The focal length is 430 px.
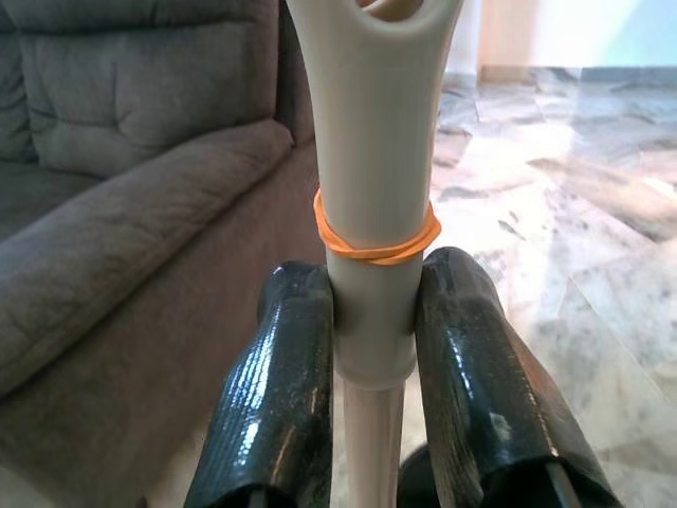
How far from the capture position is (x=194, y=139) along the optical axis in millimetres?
863

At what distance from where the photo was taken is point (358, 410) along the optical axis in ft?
0.38

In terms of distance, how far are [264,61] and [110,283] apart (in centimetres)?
53.9

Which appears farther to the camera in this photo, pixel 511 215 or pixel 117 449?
pixel 511 215

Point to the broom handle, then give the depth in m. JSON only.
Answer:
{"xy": [371, 192], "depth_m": 0.072}

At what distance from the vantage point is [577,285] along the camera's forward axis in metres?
1.18

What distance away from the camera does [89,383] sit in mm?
556

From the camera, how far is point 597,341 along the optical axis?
3.349 ft

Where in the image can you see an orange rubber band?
[372, 254]

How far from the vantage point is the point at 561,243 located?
1322 millimetres

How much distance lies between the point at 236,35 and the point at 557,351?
0.98 meters

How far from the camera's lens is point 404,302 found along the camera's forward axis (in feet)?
0.30

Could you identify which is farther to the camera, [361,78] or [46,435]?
[46,435]

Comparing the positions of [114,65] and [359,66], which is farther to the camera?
[114,65]

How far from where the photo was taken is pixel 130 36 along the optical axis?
87.5cm

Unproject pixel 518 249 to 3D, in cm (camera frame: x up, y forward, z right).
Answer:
(1.6, 132.8, 55.0)

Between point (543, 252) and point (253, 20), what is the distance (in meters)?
1.01

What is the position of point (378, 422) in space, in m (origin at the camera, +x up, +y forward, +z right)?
(-0.046, 0.119, 0.010)

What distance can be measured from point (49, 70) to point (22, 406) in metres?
0.86
